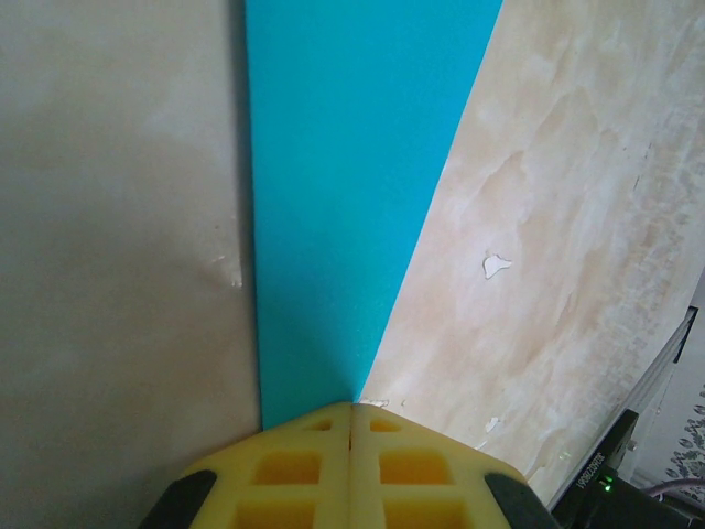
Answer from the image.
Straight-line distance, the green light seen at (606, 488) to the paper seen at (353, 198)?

The green light seen at (606, 488) and the paper seen at (353, 198) are 37.6 cm apart.

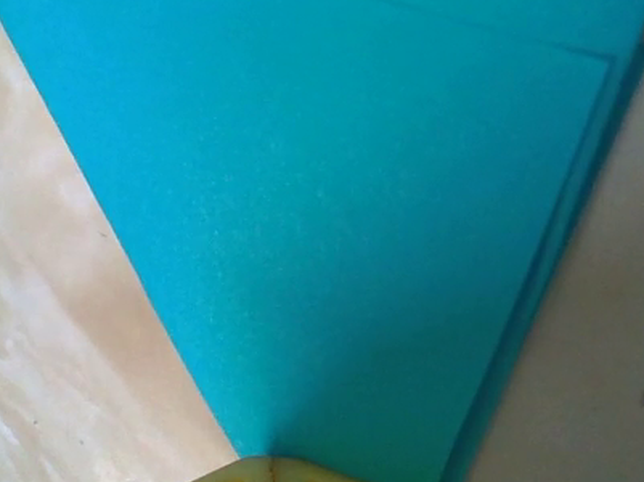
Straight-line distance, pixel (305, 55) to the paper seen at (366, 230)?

Pixel (305, 55) and the paper seen at (366, 230) are 1.9 cm apart.

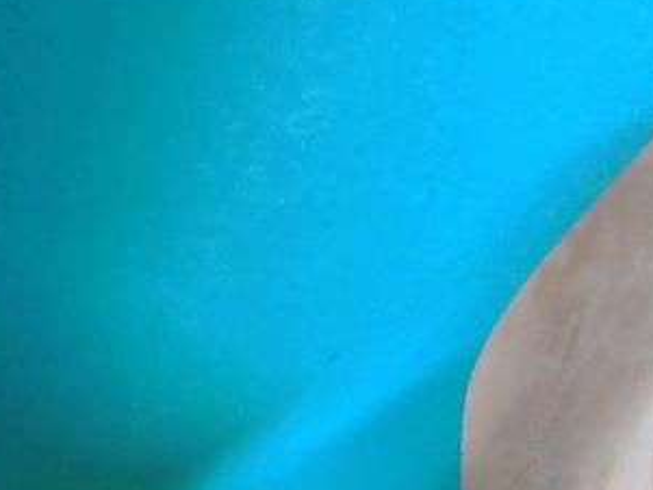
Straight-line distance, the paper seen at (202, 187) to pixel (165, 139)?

The paper seen at (202, 187) and pixel (165, 139) are 0.6 cm apart.

